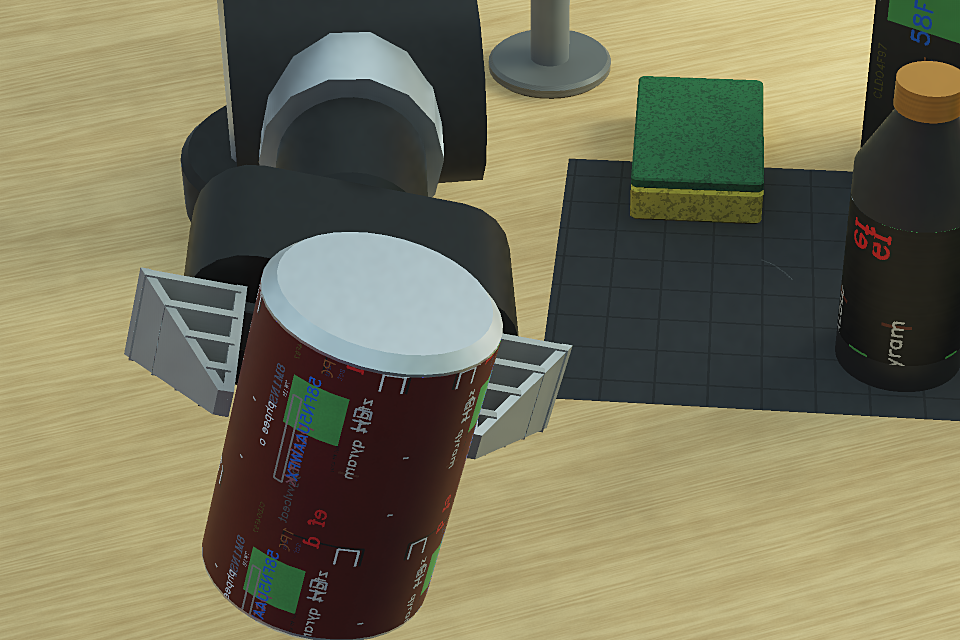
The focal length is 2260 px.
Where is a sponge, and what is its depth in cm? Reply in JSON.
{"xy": [698, 150], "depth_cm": 114.4}
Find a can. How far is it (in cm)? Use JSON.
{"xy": [348, 434], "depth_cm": 65.7}
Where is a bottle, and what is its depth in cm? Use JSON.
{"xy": [905, 240], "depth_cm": 97.8}
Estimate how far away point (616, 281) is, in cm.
109.8
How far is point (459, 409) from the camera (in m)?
0.667
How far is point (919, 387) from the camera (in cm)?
102.5
